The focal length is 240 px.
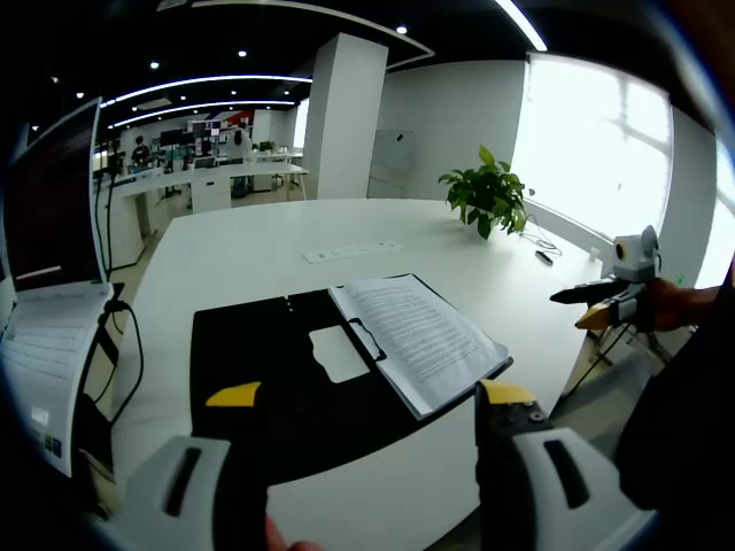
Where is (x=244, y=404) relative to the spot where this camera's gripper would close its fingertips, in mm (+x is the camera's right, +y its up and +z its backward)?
(-54, 7, 38)

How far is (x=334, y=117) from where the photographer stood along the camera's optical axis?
238.3 centimetres

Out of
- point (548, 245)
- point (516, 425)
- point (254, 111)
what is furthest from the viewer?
point (254, 111)

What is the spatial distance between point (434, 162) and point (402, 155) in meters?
0.536

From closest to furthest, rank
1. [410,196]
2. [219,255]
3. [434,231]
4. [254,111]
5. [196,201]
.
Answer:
[219,255], [434,231], [196,201], [410,196], [254,111]

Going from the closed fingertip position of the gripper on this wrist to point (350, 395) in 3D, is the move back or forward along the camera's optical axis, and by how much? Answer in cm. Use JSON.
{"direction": "forward", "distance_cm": 17.0}

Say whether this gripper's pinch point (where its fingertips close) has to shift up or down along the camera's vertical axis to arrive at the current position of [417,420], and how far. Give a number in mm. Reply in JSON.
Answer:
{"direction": "down", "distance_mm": 124}

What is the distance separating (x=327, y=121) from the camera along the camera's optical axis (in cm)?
237.2

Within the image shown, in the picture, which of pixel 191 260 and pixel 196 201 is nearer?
pixel 191 260

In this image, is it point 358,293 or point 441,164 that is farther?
point 441,164

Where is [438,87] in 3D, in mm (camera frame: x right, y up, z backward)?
(917, 2545, -2450)

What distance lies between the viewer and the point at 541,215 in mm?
1910

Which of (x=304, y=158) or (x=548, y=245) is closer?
(x=548, y=245)

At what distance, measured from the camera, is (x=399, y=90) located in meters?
2.949

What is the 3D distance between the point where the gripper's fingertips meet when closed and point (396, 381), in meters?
0.211

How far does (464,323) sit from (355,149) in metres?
2.903

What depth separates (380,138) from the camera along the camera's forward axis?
3.356 meters

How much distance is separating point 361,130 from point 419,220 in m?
2.279

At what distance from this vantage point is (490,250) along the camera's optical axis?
83.9 centimetres

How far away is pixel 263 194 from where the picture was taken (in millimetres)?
4159

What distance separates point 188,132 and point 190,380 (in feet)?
18.727

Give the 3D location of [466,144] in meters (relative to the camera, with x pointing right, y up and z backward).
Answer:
(1.151, 1.574, -2.417)

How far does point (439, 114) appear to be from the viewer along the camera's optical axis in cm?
257.2

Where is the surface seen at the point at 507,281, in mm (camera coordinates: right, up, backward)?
(401, -17, -631)

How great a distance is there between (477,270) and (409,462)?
57.6 centimetres

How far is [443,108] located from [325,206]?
2.614 metres

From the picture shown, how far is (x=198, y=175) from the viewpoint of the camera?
1.952 metres
